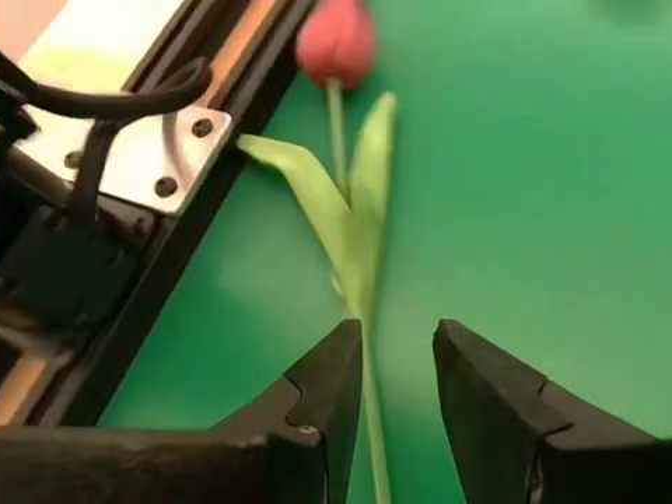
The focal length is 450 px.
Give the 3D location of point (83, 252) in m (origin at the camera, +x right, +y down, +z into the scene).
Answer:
(-0.087, 0.000, 0.157)

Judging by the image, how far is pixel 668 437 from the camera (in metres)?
0.132

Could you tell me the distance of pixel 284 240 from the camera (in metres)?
0.200

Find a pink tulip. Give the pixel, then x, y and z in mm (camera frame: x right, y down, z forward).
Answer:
(336, 39), at (0, -98, 209)

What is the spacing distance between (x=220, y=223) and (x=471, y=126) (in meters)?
0.122

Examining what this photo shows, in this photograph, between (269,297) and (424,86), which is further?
(424,86)

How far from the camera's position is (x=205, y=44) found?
236 millimetres

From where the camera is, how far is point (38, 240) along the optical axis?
0.456 feet

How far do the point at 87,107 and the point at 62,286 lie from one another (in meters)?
0.059

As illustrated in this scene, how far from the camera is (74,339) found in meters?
0.165

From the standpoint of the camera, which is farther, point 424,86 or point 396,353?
point 424,86

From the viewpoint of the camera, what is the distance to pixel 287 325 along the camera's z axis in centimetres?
18.2

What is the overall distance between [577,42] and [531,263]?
0.112 metres

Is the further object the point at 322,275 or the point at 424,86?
the point at 424,86

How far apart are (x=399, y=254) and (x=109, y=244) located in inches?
4.42

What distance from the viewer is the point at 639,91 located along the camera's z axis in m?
0.184

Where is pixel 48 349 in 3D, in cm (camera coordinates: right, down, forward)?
(-10.4, 3.5, 16.5)

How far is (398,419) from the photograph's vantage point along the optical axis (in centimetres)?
15.5
